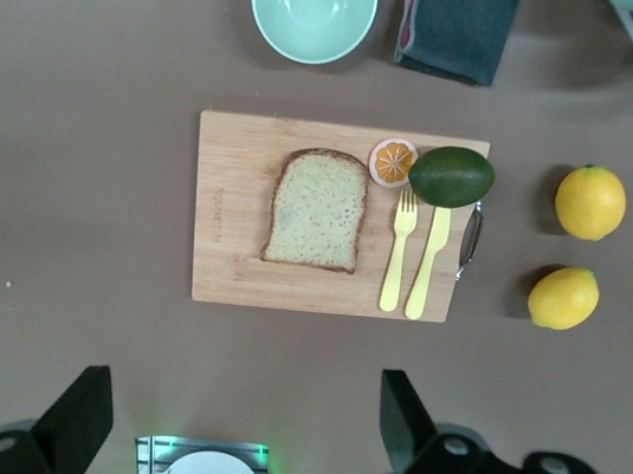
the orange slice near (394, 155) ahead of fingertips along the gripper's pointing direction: 36.2 centimeters
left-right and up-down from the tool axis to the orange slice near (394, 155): right 14.2 centimeters, up 8.4 centimeters
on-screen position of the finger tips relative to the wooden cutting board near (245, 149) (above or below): below
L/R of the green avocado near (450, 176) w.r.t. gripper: right
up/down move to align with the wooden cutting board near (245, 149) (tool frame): up 9.0 centimeters
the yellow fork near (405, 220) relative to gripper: right 15.9 centimeters, up 0.9 centimeters, forward 37.2 centimeters
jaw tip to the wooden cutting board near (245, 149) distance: 37.8 centimeters
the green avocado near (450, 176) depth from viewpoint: 46.8 centimeters
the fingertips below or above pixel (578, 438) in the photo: above
